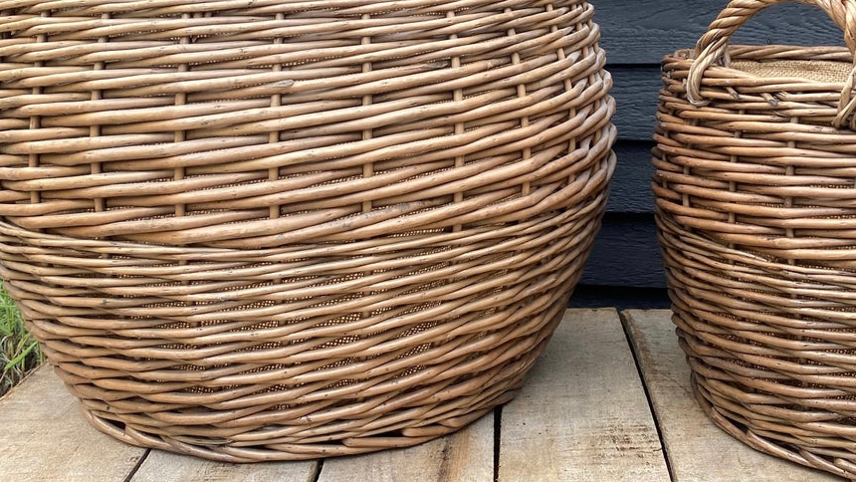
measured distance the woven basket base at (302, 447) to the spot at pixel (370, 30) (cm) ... 38.9
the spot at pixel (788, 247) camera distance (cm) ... 100.2
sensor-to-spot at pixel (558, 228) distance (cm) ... 109.7
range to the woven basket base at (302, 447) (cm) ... 103.2
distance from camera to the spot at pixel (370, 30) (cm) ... 97.8
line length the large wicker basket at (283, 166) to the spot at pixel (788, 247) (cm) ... 44.3
